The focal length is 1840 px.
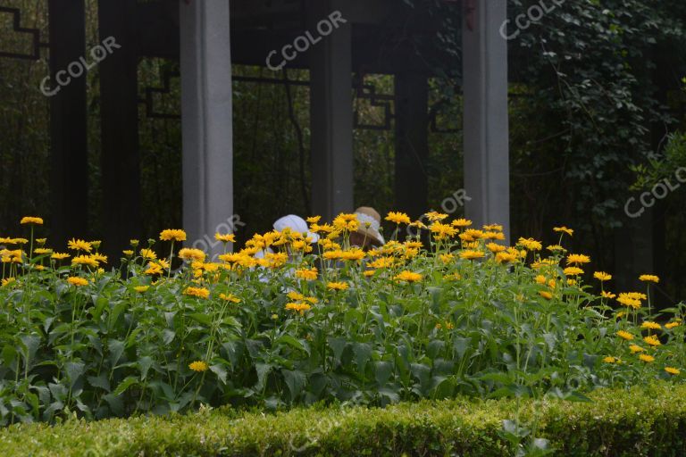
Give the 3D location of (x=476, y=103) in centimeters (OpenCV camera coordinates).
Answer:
(97, -91, 1337)

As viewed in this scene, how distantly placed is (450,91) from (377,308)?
11103mm

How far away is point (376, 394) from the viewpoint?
6.40 metres

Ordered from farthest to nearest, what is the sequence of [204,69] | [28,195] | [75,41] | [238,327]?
[28,195]
[75,41]
[204,69]
[238,327]

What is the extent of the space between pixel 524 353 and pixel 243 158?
19.1 meters

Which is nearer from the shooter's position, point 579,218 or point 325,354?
point 325,354

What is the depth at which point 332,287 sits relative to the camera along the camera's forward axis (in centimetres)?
630

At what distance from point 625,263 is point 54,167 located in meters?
6.30

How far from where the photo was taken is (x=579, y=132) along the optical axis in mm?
17203

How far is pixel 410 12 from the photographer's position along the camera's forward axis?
17344mm

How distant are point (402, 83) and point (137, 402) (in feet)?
44.3

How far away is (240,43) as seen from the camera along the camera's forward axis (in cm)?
1969

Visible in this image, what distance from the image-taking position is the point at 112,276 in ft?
22.1

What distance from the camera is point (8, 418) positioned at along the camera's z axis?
19.5 ft

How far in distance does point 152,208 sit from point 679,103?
8152 mm

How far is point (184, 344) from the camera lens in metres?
6.18

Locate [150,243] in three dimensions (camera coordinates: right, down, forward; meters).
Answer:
(-0.73, 0.06, 6.99)

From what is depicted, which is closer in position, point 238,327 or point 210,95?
point 238,327

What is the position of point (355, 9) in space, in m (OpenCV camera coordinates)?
(0.12, -2.04, 17.11)

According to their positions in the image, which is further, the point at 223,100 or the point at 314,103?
the point at 314,103

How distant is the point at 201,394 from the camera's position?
242 inches

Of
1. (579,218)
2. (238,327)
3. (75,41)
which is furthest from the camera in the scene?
(579,218)

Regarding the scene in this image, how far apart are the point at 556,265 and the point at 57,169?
800 centimetres
